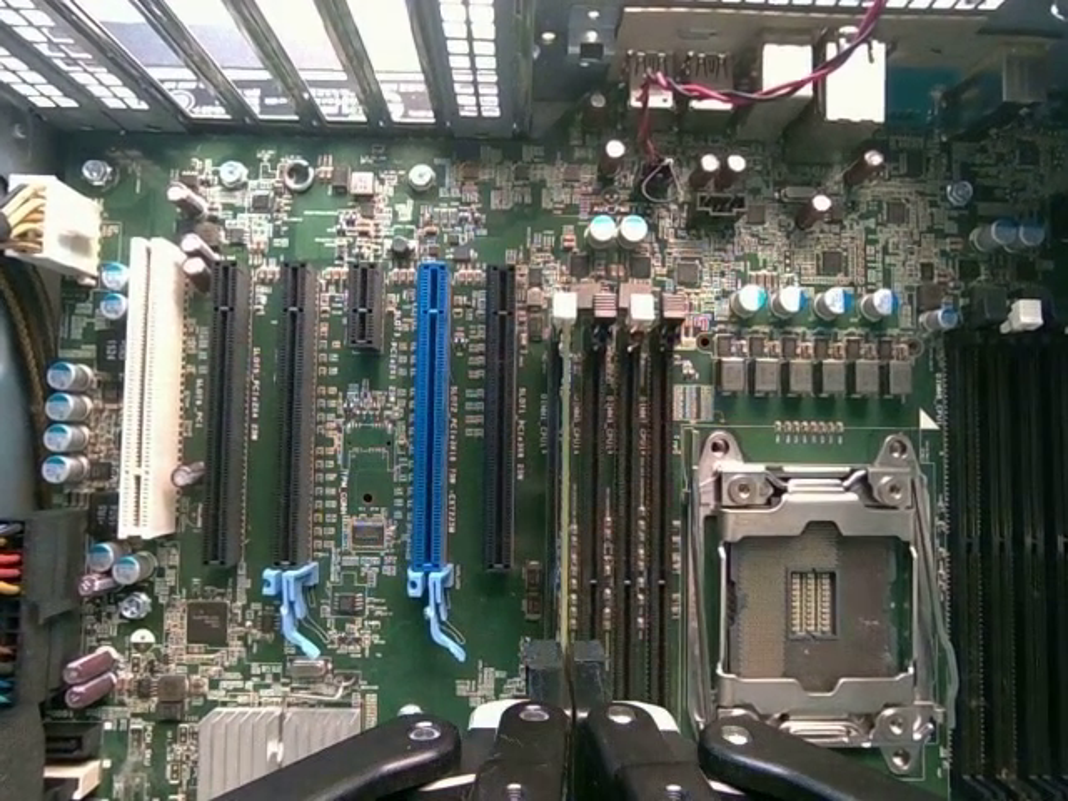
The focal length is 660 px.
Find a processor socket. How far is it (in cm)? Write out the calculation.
Pixel: (813, 583)
Edges: (718, 608), (928, 595)
Size in pixels = √((928 - 718)² + (608 - 595)²) = 210 px
Physical size ≈ 6.6 cm
Depth = focal length × physical size / size in pixels = 660 × 6.6 / 210 = 20.7 cm
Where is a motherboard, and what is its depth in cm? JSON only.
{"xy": [386, 217], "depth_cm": 20.5}
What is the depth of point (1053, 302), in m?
0.208
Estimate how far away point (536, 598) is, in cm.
20.0
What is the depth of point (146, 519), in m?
0.186
